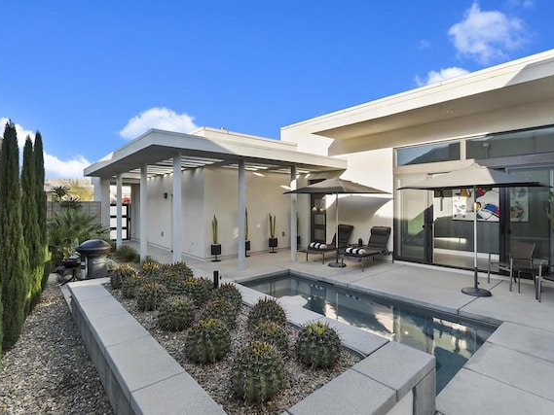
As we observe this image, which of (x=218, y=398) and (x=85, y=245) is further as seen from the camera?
(x=85, y=245)

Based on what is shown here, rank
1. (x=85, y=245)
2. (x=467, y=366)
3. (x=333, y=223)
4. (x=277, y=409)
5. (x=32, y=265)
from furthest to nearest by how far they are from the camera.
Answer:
(x=333, y=223)
(x=85, y=245)
(x=32, y=265)
(x=467, y=366)
(x=277, y=409)

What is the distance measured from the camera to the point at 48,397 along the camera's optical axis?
2864mm

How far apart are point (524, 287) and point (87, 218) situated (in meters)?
11.3

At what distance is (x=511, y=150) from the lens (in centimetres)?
693

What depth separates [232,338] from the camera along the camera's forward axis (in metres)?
3.26

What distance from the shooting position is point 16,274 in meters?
4.03

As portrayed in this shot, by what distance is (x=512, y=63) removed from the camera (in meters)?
6.51

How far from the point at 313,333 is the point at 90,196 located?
71.2 ft

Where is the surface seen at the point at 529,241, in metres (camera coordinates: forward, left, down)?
(6.69, -5.65, 0.76)

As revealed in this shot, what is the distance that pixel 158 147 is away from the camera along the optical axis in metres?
6.26

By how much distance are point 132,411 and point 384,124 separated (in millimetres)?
8165

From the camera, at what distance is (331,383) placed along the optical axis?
2.31 metres

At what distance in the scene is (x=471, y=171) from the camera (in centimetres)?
586

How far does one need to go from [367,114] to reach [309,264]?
4.43m

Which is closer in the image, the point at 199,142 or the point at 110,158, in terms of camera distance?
the point at 199,142

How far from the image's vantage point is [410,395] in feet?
7.77

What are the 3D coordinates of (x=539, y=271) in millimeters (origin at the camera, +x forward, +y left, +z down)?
(5297, -4667, 1140)

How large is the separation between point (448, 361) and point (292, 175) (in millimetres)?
6539

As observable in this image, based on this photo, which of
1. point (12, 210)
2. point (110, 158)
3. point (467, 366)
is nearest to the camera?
point (467, 366)

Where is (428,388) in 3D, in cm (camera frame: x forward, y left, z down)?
(258, -130, 155)

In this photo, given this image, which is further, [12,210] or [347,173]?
[347,173]

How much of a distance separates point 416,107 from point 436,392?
595 cm
